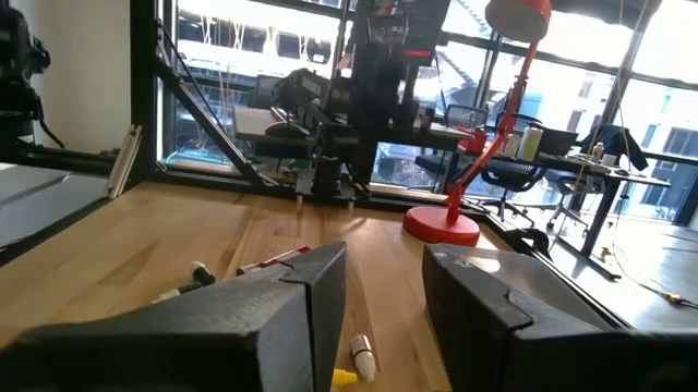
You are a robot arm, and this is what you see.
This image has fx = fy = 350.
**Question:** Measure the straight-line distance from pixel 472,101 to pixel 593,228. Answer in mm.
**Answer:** I'd say 1668mm.

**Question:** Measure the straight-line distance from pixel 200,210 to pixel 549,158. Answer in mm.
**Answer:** I'd say 2581mm.

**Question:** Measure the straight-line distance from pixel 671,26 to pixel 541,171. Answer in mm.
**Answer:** I'd say 2159mm.

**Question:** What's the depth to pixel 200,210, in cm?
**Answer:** It's roughly 60.6cm from the lens.

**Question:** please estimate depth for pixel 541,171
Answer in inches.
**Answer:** Maybe 122.4in.

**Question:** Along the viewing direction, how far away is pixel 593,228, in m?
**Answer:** I'd estimate 3.108m.

